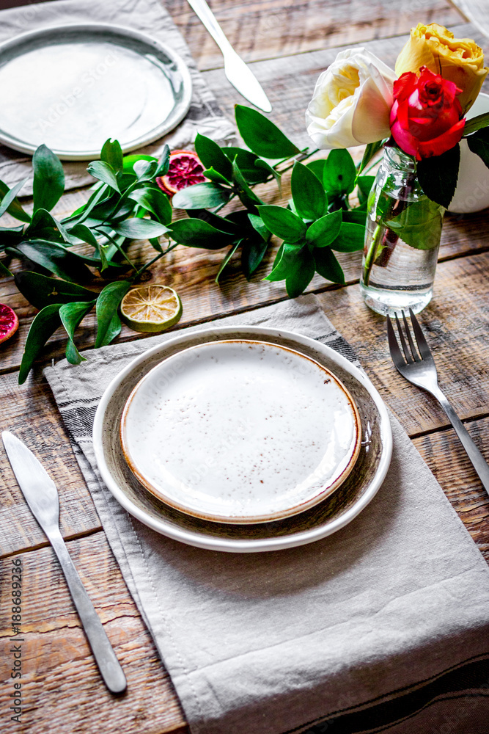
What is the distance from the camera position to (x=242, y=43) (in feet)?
4.43

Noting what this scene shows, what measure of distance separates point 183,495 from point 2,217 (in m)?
0.62

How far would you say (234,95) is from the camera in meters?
1.22

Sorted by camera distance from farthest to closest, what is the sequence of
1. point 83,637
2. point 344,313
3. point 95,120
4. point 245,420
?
point 95,120
point 344,313
point 245,420
point 83,637

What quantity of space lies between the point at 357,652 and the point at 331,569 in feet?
0.26

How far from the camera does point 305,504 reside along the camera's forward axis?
57 centimetres

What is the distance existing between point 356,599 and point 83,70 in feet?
3.71

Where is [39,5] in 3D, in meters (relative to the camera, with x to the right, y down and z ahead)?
(-0.46, -0.82, 1.35)

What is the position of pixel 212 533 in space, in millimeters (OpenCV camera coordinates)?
(-32, 165, 588)

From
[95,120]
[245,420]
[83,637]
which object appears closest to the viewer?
[83,637]

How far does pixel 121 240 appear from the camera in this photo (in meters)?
0.90

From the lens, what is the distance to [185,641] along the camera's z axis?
1.75ft

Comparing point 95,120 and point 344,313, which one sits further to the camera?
point 95,120

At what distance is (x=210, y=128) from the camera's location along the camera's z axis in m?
1.14

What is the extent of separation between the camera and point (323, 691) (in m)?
0.52

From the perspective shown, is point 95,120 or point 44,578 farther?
point 95,120

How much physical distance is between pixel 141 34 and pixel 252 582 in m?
1.17

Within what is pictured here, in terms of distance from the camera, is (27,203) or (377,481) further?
(27,203)

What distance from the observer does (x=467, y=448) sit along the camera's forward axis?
2.23 ft

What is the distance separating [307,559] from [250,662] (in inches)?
4.4

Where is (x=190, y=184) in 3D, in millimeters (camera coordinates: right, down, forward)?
(-92, -313, 1020)

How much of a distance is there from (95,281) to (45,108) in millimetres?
452

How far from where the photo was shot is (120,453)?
2.17ft
